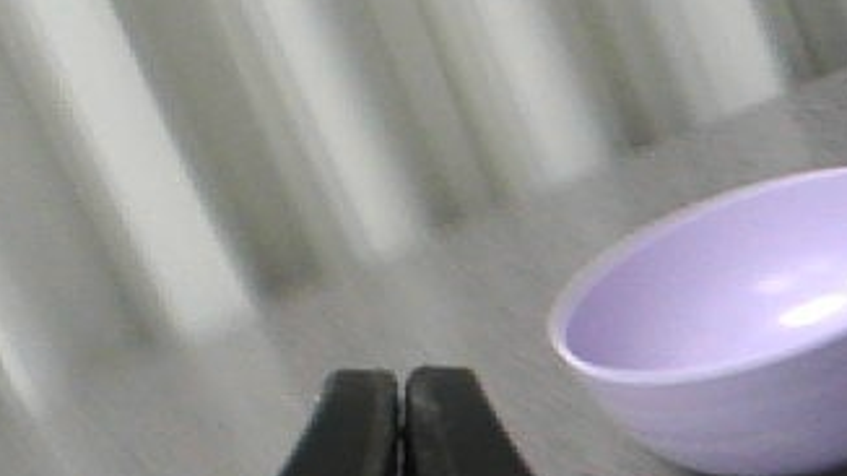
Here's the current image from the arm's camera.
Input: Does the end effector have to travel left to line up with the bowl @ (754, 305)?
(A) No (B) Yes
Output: (A) No
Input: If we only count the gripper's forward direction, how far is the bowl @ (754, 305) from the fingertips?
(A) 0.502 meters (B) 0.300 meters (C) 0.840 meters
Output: (B) 0.300 meters
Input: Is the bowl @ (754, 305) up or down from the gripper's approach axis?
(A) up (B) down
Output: (B) down
